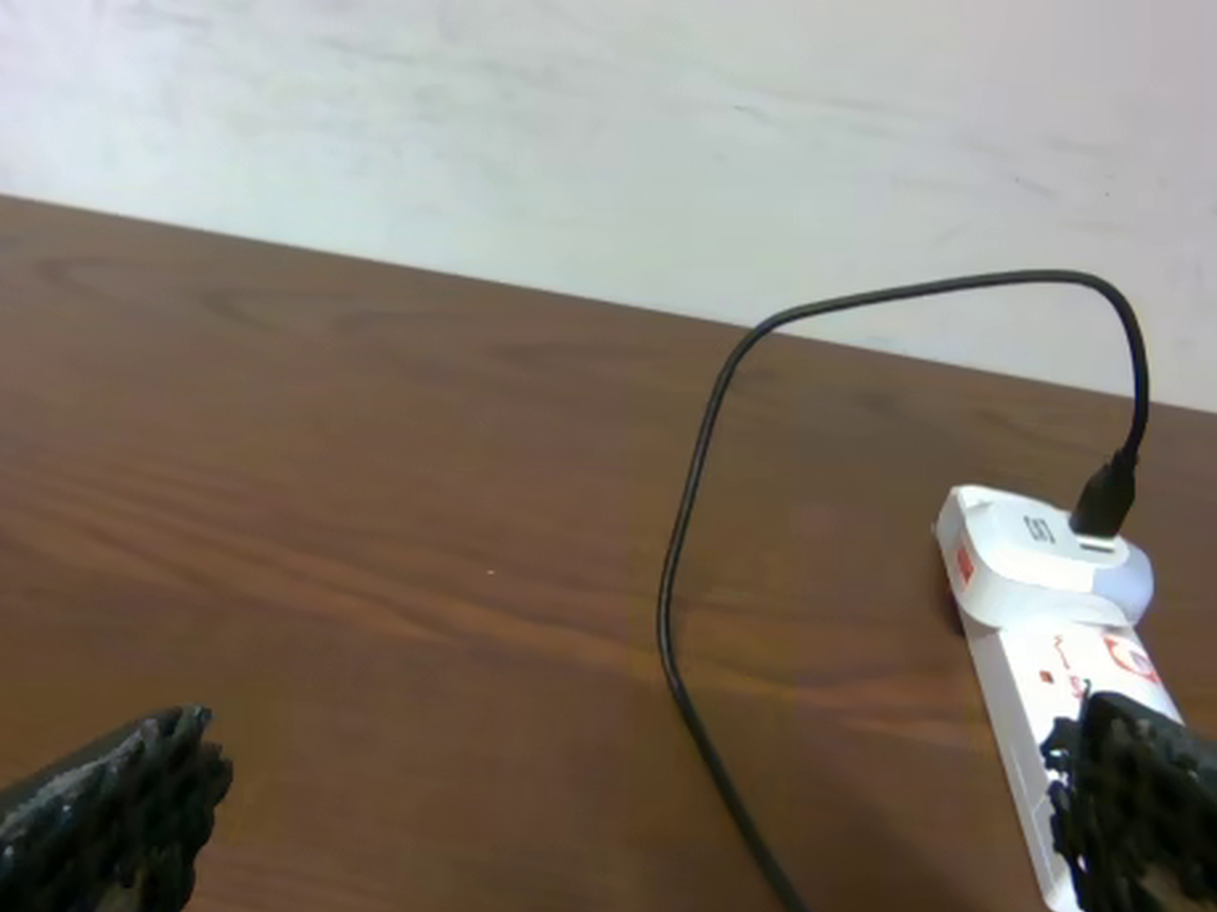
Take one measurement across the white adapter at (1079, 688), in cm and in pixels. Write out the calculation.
True span ≈ 6.1 cm
Edges: (991, 715), (1151, 668)
Span in the image = sqrt((1151 - 991)^2 + (715 - 668)^2) = 167 px
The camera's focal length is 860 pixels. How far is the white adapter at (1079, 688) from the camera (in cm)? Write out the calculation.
Depth = focal length * true span / span in the image = 860 * 6.1 / 167 = 31.4 cm
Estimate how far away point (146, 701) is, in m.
0.282
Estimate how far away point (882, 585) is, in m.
0.370
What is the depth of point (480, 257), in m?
0.609
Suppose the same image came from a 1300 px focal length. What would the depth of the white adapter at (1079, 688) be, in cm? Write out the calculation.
Depth = focal length * true span / span in the image = 1300 * 6.1 / 167 = 47.5 cm
